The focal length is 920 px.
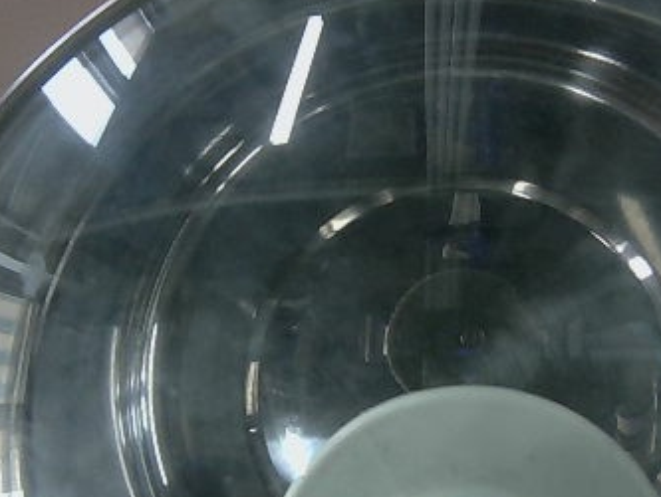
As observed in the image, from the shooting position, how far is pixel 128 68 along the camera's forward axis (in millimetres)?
193

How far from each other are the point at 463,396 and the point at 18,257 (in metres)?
0.11

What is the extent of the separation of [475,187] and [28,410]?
0.433 ft

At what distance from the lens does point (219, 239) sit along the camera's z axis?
9.78 inches

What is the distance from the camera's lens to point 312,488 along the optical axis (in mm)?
152

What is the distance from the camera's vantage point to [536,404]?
150 mm

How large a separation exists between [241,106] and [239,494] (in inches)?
4.59

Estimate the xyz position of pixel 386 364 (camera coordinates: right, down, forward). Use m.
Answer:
(0.017, 0.035, 0.277)

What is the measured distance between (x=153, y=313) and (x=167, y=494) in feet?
0.17

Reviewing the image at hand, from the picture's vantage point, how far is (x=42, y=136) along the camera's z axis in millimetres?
193

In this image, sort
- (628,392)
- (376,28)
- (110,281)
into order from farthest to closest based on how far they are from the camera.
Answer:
(628,392)
(110,281)
(376,28)

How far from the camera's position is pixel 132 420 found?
0.24 metres

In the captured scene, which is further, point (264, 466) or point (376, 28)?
point (264, 466)

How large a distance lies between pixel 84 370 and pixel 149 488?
0.04m

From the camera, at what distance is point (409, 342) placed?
275mm

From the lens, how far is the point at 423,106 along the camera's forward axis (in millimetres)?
234

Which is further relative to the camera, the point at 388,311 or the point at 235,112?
the point at 388,311

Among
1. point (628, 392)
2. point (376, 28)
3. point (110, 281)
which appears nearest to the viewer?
point (376, 28)

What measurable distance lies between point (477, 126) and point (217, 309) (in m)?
0.09

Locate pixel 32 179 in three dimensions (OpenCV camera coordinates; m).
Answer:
(-0.062, -0.014, 0.198)

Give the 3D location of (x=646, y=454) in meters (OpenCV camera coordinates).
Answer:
(0.090, 0.059, 0.254)

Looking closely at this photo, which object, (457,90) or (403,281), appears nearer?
(457,90)

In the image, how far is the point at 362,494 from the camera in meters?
0.15
